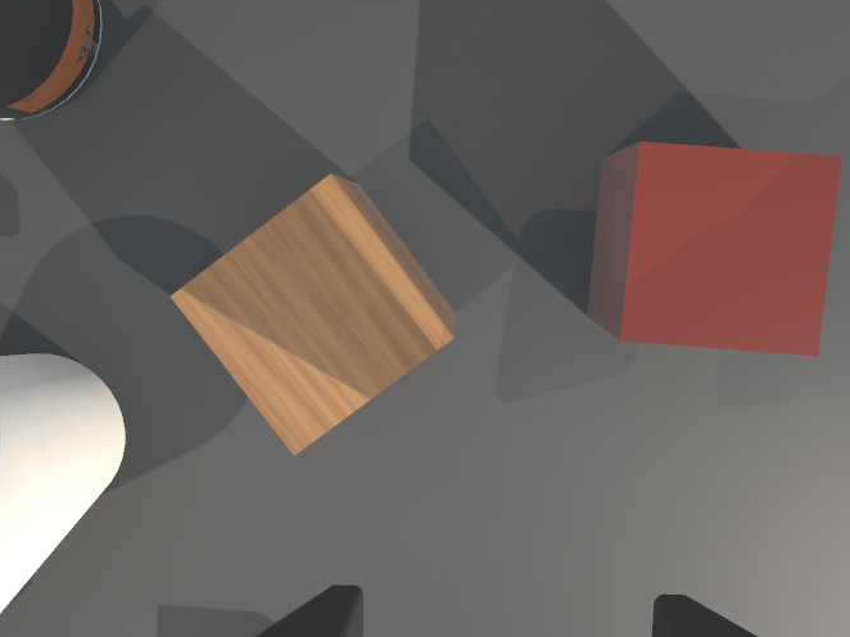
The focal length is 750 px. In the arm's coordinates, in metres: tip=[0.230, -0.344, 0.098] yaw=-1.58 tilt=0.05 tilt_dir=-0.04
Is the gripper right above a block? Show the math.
Block: at (317, 311)
Spot straight below the gripper: (490, 476)
Error right in the image ≈ -0.041 m
Error up in the image ≈ 0.053 m
Image right, in the arm's axes = (cos(yaw), sin(yaw)) = (cos(-1.58), sin(-1.58)) = (-0.009, -1.000)
Image up, in the arm's axes = (-sin(yaw), cos(yaw)) = (1.000, -0.009)
Move = error right × image right + error up × image up = -0.041 × (-0.009, -1.000) + 0.053 × (1.000, -0.009) = (0.053, 0.041) m
Goal = tip + move = (0.230, -0.344) + (0.053, 0.041) = (0.283, -0.303) m
Length of the move = √(0.053² + 0.041²) = 0.067 m
Lined up (within 0.02 m)? 0.067 ≥ 0.02, so no
